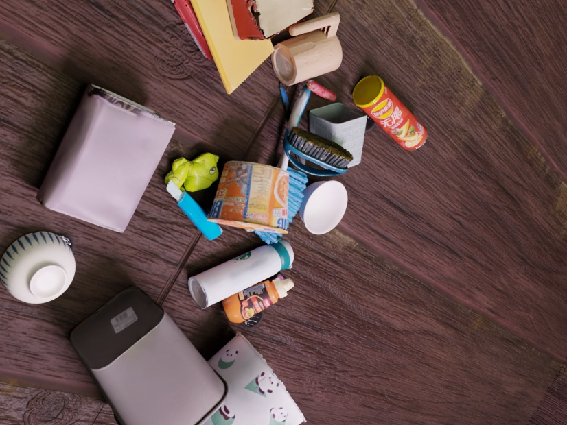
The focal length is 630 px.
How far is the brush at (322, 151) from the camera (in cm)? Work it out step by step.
Edge pixels: (283, 142), (347, 169)
Real size parallel to the image plane ≈ 13.1 cm
Apparent size = sqrt((347 - 283)^2 + (169 - 142)^2) = 69 px
Depth = focal length * real size / apparent size = 630 * 13.1 / 69 = 119.6 cm
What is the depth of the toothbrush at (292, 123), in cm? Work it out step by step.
Edge pixels: (305, 87), (279, 166)
Real size parallel to the image plane ≈ 16.3 cm
Apparent size = sqrt((305 - 279)^2 + (166 - 87)^2) = 83 px
Depth = focal length * real size / apparent size = 630 * 16.3 / 83 = 123.7 cm
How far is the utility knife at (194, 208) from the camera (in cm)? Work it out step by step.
Edge pixels: (166, 183), (218, 237)
Real size parallel to the image plane ≈ 13.7 cm
Apparent size = sqrt((218 - 166)^2 + (237 - 183)^2) = 75 px
Depth = focal length * real size / apparent size = 630 * 13.7 / 75 = 115.1 cm
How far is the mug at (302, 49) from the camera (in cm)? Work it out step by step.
Edge pixels: (271, 61), (339, 40)
Real size parallel to the image plane ≈ 12.9 cm
Apparent size = sqrt((339 - 271)^2 + (61 - 40)^2) = 71 px
Depth = focal length * real size / apparent size = 630 * 12.9 / 71 = 114.5 cm
